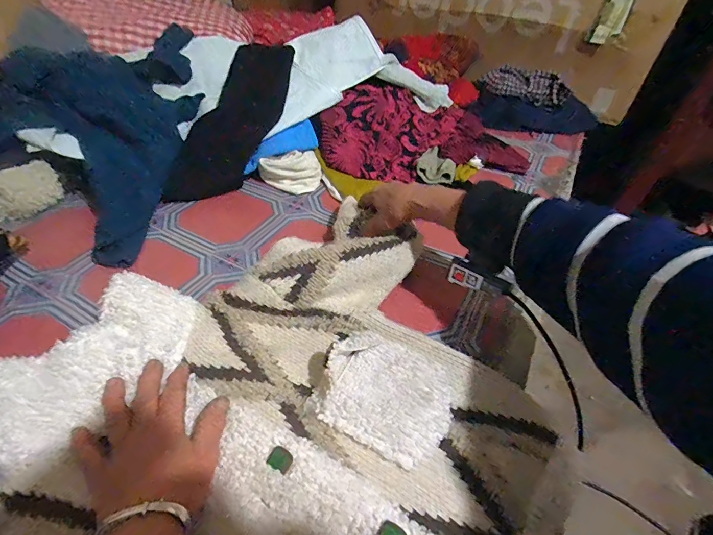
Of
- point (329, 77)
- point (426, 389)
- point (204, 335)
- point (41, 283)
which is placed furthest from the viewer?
point (329, 77)

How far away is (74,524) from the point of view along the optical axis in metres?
0.287

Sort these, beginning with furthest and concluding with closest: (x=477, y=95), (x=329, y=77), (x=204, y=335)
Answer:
(x=477, y=95) > (x=329, y=77) > (x=204, y=335)

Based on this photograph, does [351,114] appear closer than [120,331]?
No

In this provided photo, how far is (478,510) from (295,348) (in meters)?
0.228

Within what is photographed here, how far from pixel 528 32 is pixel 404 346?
1049 mm

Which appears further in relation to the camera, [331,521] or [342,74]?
[342,74]

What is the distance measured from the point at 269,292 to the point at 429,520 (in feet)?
0.866

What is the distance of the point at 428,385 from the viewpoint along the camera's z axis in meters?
0.370

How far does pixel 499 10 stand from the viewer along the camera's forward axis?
0.975 metres

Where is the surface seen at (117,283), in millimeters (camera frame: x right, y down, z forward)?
(-262, 18, 404)

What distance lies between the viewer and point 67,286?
48.2 centimetres

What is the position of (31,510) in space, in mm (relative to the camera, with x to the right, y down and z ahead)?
(-255, 191, 289)

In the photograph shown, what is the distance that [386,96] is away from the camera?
2.450ft

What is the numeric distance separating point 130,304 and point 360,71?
61.2cm

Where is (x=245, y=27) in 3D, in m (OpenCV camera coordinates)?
(-0.311, -0.674, 1.034)

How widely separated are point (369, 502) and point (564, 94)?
106.9 cm

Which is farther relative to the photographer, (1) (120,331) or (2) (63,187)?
(2) (63,187)

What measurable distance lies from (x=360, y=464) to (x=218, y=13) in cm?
110.2

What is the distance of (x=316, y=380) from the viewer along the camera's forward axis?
15.03 inches

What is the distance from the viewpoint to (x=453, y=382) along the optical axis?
380mm

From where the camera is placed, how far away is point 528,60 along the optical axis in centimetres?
111.8

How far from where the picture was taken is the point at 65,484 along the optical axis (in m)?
0.302
